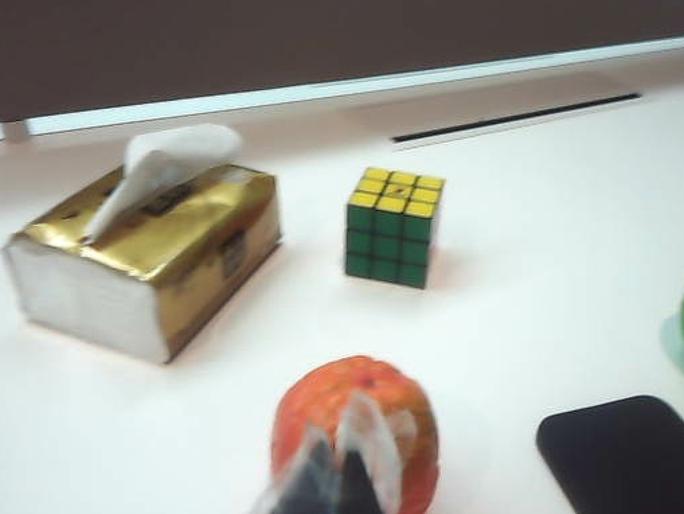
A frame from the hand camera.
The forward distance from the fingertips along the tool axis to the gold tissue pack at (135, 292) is 194 mm.
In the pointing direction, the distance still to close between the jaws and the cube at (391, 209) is 279 mm.
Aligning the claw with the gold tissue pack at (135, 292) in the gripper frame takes 126 mm left and 105 mm down.
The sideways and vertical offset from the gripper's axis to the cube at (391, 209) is 6 mm right and 101 mm down.
